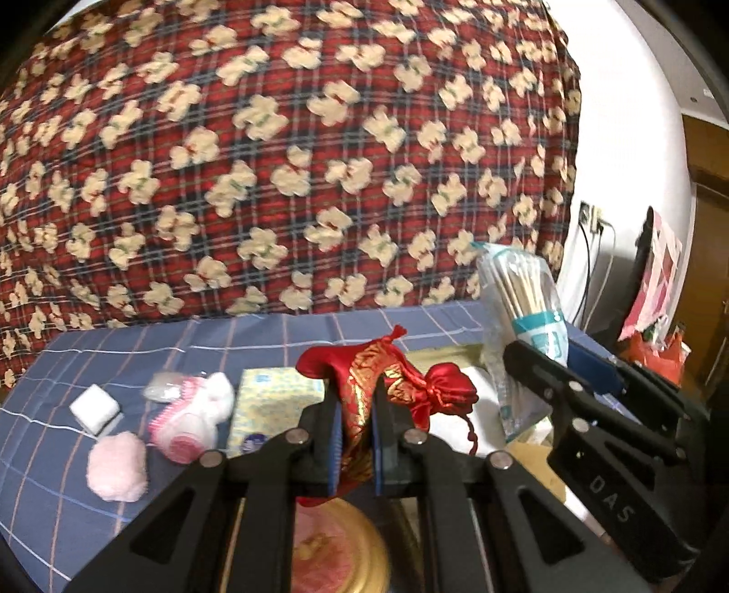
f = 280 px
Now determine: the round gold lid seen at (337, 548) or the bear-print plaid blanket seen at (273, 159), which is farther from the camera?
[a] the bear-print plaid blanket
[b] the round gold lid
a
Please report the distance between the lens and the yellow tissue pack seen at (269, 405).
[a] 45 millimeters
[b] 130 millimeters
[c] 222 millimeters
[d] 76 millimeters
c
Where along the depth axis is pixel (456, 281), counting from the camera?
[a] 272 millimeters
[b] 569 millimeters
b
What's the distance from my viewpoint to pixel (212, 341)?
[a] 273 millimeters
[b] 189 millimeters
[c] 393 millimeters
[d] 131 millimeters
c
